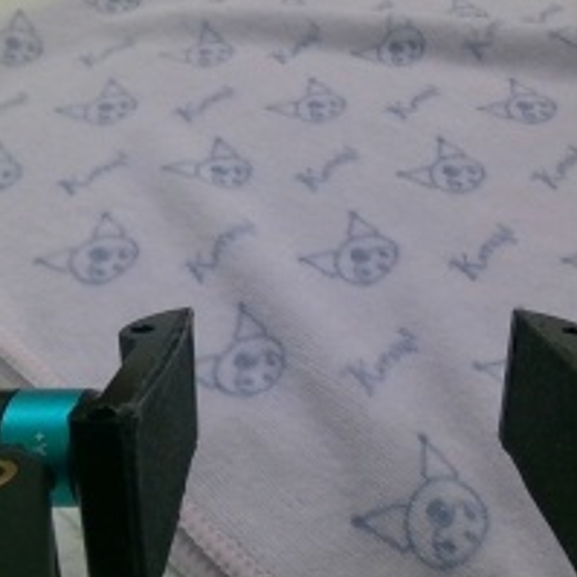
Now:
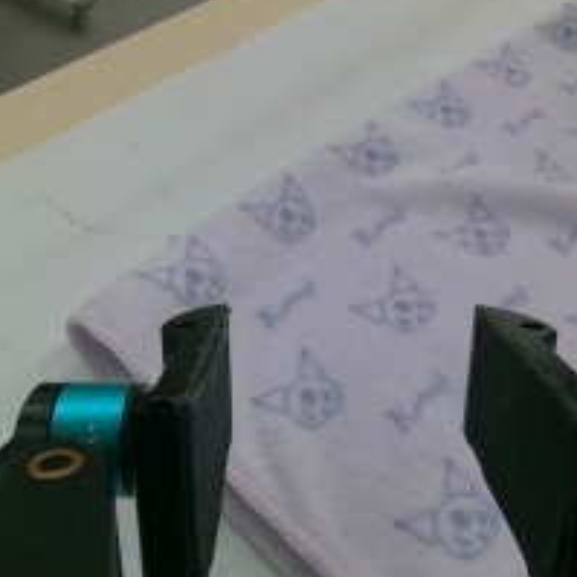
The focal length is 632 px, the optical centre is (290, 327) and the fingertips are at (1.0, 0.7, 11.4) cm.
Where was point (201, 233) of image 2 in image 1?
out of view
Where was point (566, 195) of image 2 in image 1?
[289, 14]
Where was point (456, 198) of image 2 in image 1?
[187, 26]
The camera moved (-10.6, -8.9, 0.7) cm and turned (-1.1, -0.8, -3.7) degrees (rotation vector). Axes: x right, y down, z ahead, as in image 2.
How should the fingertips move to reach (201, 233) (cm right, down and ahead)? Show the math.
In image 1: out of view, so can't triangulate
Depth by eye ~ 25.0 cm
Right of the camera = (x - centre x) * depth / focal length = (201 - 290) * 25.0 / 632 = -3.5 cm
Down from the camera = (y - centre y) * depth / focal length = (233 - 327) * 25.0 / 632 = -3.7 cm
Offset = (right, down, depth) - fingertips = (-3.5, -3.7, 25.0) - (1.0, 0.7, 11.4) = (-4.5, -4.4, 13.6) cm
Between the fingers? no
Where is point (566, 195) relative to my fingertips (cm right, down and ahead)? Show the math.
In image 1: (289, 14)
Lens distortion: small
With the camera's turn undone = (289, 14) rotated by (1.1, 0.8, 3.7) degrees = (319, 0)
Disparity in x = 319 - 566 = -247 px
Pixels from centre = 319 - 290 = 29 px
Depth = (focal length * move right - pixels from centre * move ahead) / disparity = (632 * (-10.6) - 29 * 0.7) / (-247) = (-6699.2 - 20.3) / (-247) = -6719.5 / (-247) = 27.2 cm
Right of the camera = (x - centre x) * depth / focal length = (566 - 290) * 27.2 / 632 = 11.9 cm
Down from the camera = (y - centre y) * depth / focal length = (195 - 327) * 27.2 / 632 = -5.7 cm
Offset = (right, down, depth) - fingertips = (11.9, -5.7, 27.2) - (1.0, 0.7, 11.4) = (10.9, -6.4, 15.8) cm
Between the fingers? no
